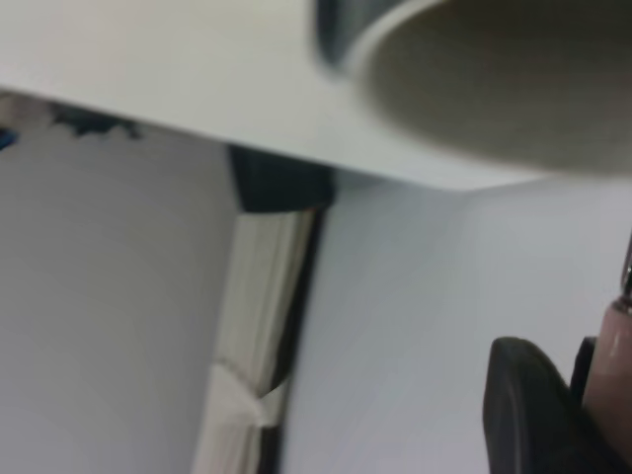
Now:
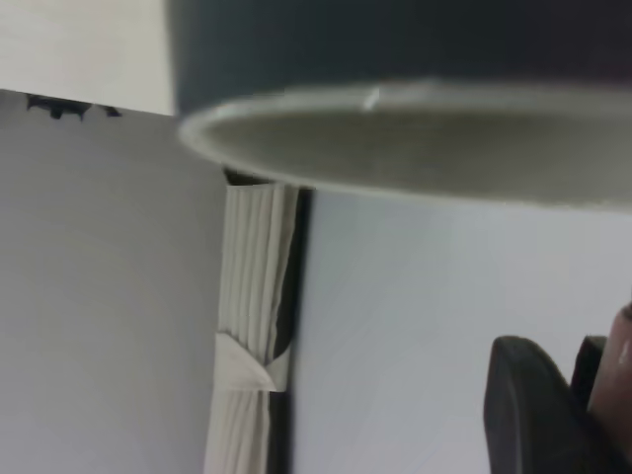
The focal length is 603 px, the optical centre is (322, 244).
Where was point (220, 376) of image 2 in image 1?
[213, 406]
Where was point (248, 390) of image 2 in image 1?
[239, 425]
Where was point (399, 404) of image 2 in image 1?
[397, 444]
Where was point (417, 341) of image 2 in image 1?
[420, 380]
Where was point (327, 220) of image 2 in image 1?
[336, 255]
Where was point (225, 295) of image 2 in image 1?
[226, 323]
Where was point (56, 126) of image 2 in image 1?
[77, 142]
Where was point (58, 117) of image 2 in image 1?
[81, 133]
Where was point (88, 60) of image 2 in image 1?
[131, 68]
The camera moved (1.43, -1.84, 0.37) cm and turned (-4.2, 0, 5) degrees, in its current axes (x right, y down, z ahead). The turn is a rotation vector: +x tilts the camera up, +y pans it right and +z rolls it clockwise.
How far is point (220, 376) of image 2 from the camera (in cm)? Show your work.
Match in image 1: (213, 406)
Lens distortion: small
Without the rotation = (213, 406) rotated by (4.2, 0, -5) degrees = (227, 368)
Disparity in y = 368 - 376 = -8 px, too small to triangulate
Depth by eye ≈ 126.6 cm
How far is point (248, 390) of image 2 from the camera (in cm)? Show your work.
Match in image 1: (239, 425)
Lens distortion: small
Without the rotation = (239, 425) rotated by (4.2, 0, -5) degrees = (254, 384)
Disparity in x = 254 - 248 = 6 px, too small to triangulate
Depth by eye ≈ 121.5 cm
